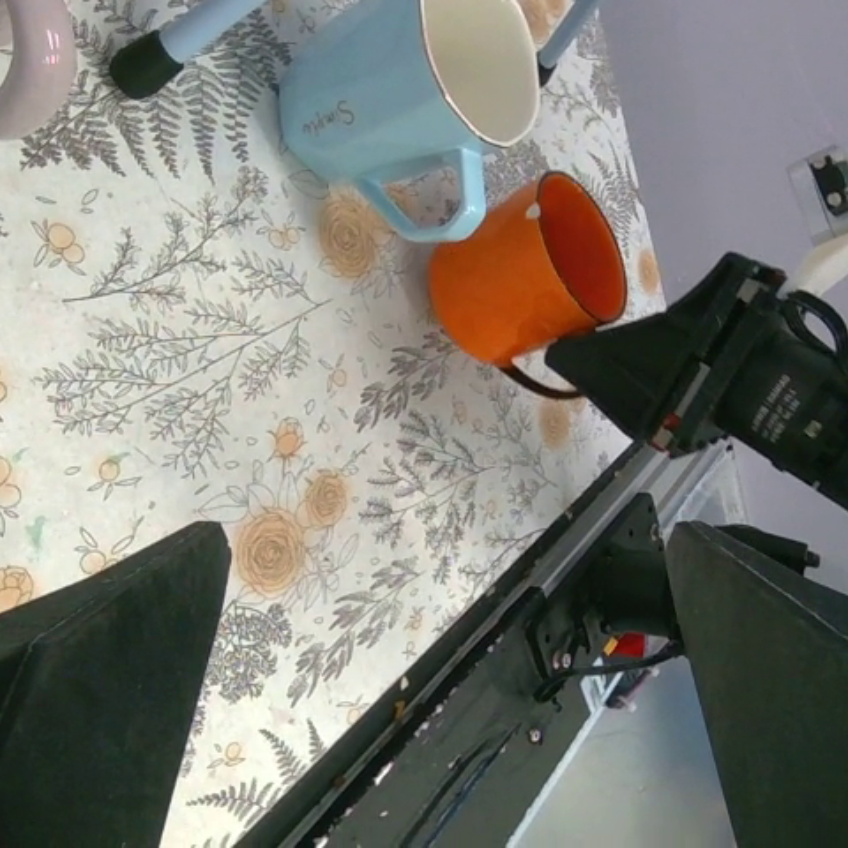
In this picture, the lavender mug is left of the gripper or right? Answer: left
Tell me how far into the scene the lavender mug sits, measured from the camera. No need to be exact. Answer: 9 inches
